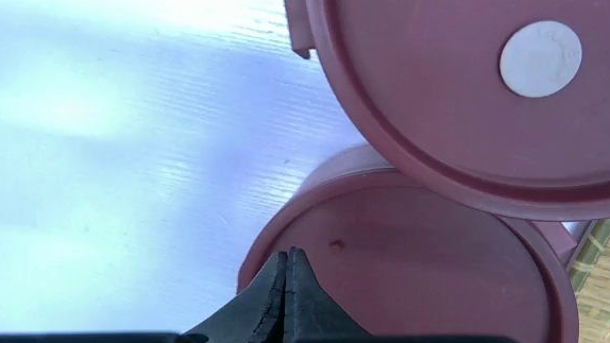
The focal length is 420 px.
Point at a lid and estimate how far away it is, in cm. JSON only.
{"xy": [413, 262], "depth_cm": 17.9}
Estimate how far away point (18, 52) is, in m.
0.259
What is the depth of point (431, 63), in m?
0.125
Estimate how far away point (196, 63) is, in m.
0.235
